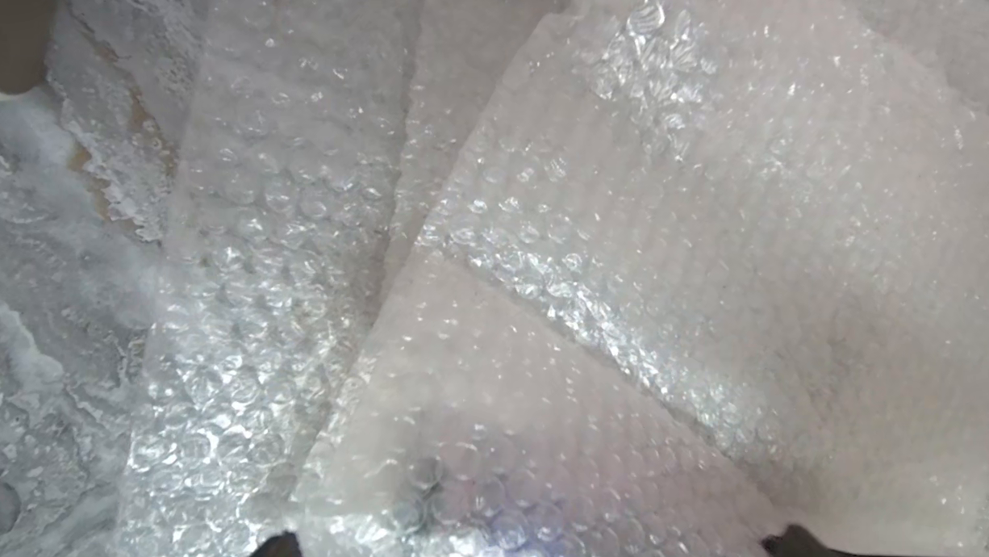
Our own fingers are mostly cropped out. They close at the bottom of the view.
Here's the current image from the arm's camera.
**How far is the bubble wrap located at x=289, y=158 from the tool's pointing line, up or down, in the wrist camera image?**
up: 36mm

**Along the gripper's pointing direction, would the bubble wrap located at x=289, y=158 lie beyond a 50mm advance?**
yes

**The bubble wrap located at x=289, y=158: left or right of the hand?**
left

